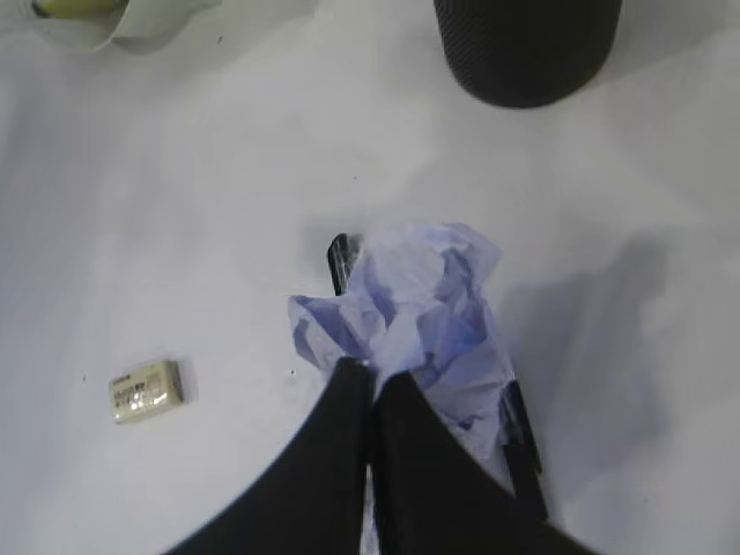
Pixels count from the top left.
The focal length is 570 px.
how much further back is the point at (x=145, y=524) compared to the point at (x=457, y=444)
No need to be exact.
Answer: roughly 8in
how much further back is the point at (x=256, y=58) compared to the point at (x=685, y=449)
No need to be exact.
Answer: roughly 4in
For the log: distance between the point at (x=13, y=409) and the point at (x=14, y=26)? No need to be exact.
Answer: roughly 9in
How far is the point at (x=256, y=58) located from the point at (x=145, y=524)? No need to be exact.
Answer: roughly 10in
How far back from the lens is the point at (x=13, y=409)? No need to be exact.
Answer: roughly 12in
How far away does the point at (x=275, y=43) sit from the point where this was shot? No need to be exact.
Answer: roughly 13in
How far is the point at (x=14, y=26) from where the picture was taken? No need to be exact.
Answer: roughly 13in
